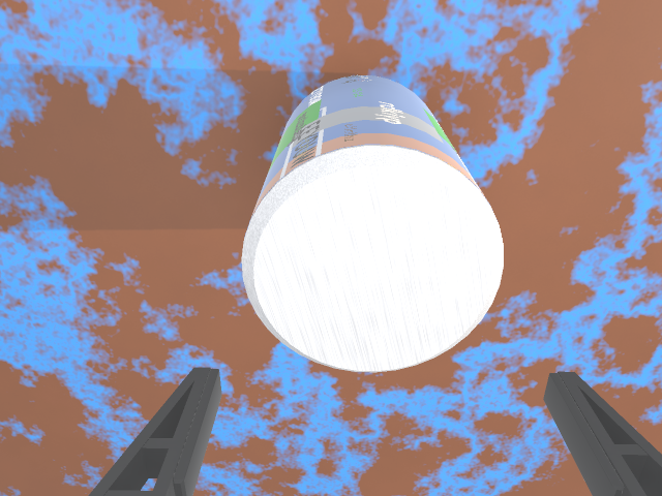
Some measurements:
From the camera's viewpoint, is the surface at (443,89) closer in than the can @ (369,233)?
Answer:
No.
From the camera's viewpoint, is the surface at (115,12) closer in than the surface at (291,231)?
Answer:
No.
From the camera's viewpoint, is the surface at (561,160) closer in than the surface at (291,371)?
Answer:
Yes.
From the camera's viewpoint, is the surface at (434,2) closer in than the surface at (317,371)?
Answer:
Yes.
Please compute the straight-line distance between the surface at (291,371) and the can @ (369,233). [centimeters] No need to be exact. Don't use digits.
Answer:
Nineteen centimetres.
